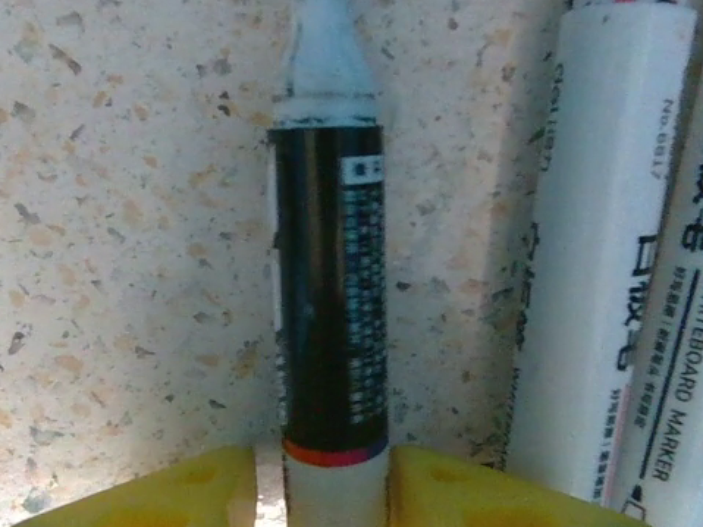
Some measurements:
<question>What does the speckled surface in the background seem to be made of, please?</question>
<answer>It seems to be made of terrazzo or a similar speckled stone material.</answer>
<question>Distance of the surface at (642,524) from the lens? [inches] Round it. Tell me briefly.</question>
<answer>Roughly 3in.</answer>
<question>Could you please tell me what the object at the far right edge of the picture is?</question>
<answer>It is a whiteboard marker with printed text along its side.</answer>
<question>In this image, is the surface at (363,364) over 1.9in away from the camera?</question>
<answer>yes</answer>
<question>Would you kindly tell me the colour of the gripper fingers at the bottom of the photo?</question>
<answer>The gripper fingers are yellow.</answer>
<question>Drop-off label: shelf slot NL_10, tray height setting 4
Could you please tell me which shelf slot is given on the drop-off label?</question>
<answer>The shelf slot given is NL_10.</answer>
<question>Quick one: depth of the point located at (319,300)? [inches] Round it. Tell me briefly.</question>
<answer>Depth: 3in.</answer>
